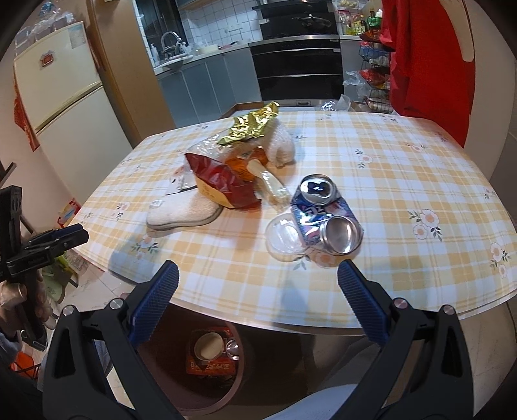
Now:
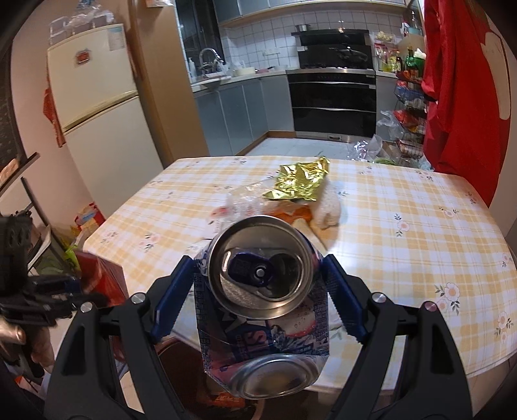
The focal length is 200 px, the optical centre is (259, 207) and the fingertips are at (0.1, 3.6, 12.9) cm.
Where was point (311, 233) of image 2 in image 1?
[266, 171]
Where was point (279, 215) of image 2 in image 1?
[234, 160]
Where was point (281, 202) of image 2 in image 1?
[233, 146]
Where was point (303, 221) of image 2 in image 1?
[257, 161]
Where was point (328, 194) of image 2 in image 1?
[279, 132]
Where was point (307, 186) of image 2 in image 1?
[257, 128]
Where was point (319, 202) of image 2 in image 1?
[270, 139]
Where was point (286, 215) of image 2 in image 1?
[241, 160]
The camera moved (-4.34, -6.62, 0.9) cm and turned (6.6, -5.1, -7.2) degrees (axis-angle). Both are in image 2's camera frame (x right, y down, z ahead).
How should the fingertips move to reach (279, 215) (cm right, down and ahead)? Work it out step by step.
Same point in image 1: (234, 160)
Lens distortion: small
With the camera's turn undone = (234, 160) rotated by (-6.6, 5.1, 7.2) degrees = (257, 182)
Shift in y = 182 - 215 = -33 px
Pixels from centre = 182 - 207 = -25 px
Depth = (focal length · move down - pixels from centre · move ahead) / shift = (200 · (-6.62) - (-25) · 0.9) / (-33) = (-1324 - (-22.5)) / (-33) = -1301.5 / (-33) = 39.4 cm
Right of the camera ≈ 4.1 cm
Down from the camera ≈ 1.8 cm
From the fingertips = (right, down, depth) - fingertips = (4.1, 1.8, 39.4) - (0.1, 3.6, 12.9) = (4.0, -1.8, 26.5) cm
Would the fingertips close on that exact spot? no
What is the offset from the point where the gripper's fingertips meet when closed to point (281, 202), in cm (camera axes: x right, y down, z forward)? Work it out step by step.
Same point in image 1: (233, 146)
Lens distortion: too large to triangulate
Estimated depth ≈ 35.9 cm
Right of the camera = (x - centre x) · depth / focal length = (281 - 259) · 35.9 / 200 = 3.9 cm
Down from the camera = (y - centre y) · depth / focal length = (202 - 207) · 35.9 / 200 = -0.9 cm
From the fingertips = (right, down, depth) - fingertips = (3.9, -0.9, 35.9) - (0.1, 3.6, 12.9) = (3.8, -4.5, 23.0) cm
Would the fingertips close on that exact spot? no
